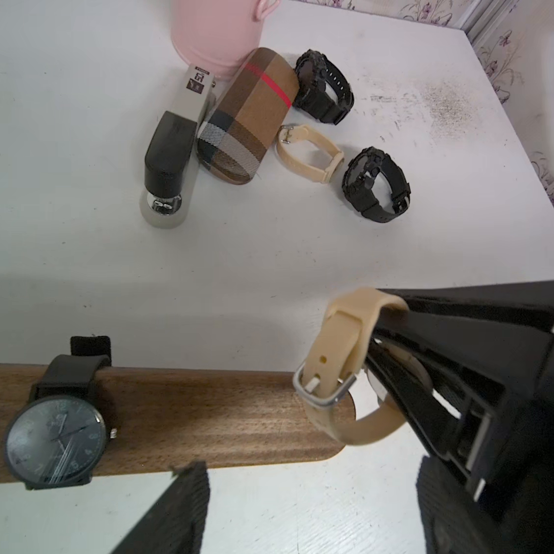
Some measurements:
### Along the gripper's forward direction, how far do the fingertips have left to the plaid case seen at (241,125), in centimeters? Number only.
27.8

### Does the ray from the fingers go within 5 cm of the beige wristwatch seen at (290,133)?
No.

### What is the projected distance from the fingertips to the black round-faced wristwatch seen at (59,431) along the approach direction, in centimeters? Number only.
4.5

### How far is it, along the gripper's heading, from the fingertips to the beige wristwatch seen at (290,133), in centimeters? Number only.
33.1

### How much left-right adjustment before the fingers are lined up with the plaid case, in centimeters?
6.9 left

### Determine the left-right offset of the black round-faced wristwatch seen at (59,431) from the fingertips. Use centimeters.
11.8 left

